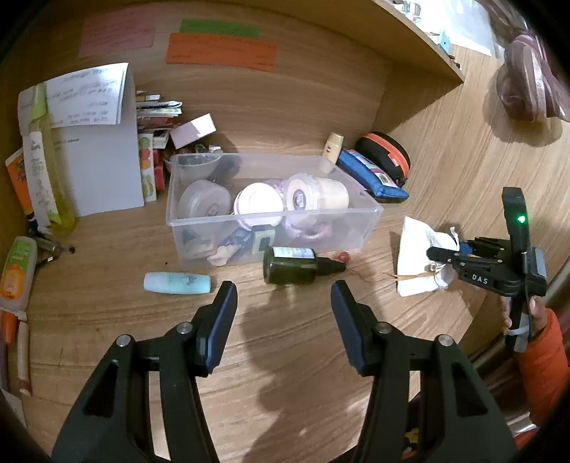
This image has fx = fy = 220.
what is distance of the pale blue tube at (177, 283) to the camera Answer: 19 centimetres
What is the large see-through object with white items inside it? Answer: A clear plastic bin
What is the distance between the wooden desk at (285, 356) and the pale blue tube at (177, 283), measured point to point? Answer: 13 centimetres
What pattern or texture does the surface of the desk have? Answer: It has a light brown wood grain with small dark specks.
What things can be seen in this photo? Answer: There is a clear plastic bin with white items in it, a dark bottle, a pale blue tube, a white cloth pouch, a blue packet, a black and orange case, papers, and black grippers on a wooden desk.
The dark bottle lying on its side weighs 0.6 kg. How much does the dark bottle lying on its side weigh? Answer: 0.6 kg
